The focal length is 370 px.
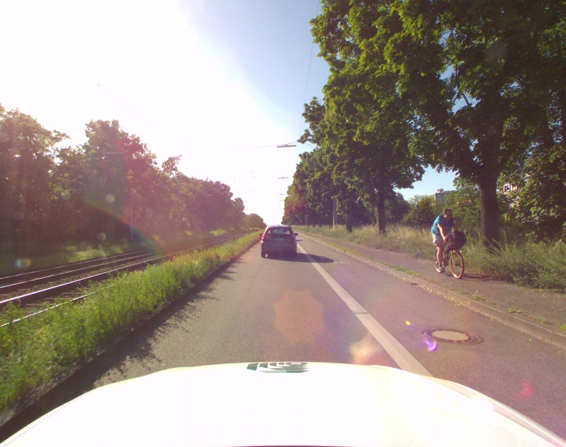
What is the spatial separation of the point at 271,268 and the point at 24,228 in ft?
130

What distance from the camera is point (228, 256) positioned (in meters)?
15.5

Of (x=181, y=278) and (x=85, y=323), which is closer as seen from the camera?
(x=85, y=323)

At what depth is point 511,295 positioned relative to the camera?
7.00 m

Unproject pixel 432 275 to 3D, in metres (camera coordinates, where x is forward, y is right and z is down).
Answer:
(9.71, 3.85, 1.35)

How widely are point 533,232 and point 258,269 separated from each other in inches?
417

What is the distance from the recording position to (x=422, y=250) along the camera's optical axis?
43.9 feet

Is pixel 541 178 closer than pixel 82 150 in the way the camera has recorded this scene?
Yes

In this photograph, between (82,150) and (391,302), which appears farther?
(82,150)

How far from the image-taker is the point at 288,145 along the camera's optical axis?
30.7 meters

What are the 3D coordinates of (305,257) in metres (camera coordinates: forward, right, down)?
(16.77, 0.99, 1.53)

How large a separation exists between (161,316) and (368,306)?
3626mm

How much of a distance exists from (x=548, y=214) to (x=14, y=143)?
3288 cm

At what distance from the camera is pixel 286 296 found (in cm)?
790

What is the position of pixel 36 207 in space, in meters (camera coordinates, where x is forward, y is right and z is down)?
(37.28, -25.50, -1.67)

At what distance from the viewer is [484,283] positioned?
27.3 ft

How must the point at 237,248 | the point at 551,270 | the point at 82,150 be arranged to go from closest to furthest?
1. the point at 551,270
2. the point at 237,248
3. the point at 82,150

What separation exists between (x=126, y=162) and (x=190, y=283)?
33118 mm

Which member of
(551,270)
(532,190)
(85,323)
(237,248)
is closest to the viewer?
(85,323)

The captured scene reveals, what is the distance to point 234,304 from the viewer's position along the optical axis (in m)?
7.09

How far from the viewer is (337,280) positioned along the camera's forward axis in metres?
9.89

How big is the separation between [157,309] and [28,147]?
28.8 meters

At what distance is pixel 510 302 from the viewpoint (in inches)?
250
